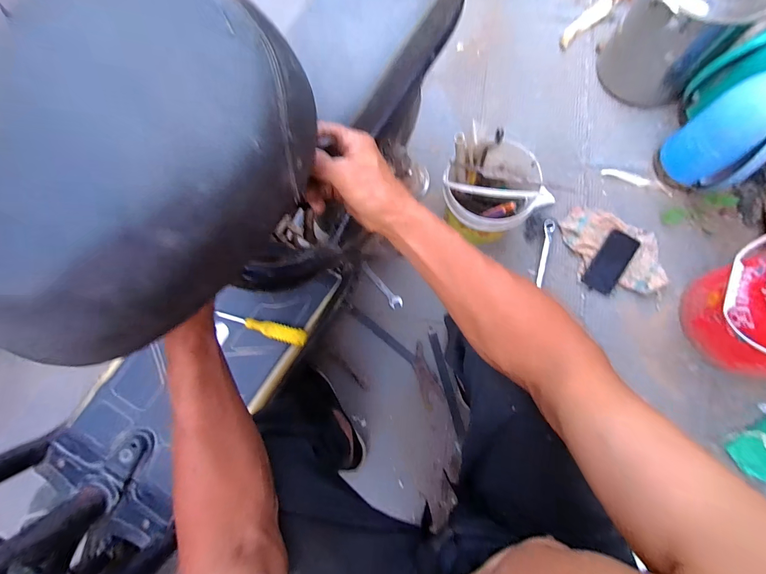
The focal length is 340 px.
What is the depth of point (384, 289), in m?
0.88
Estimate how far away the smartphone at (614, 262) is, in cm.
82.3
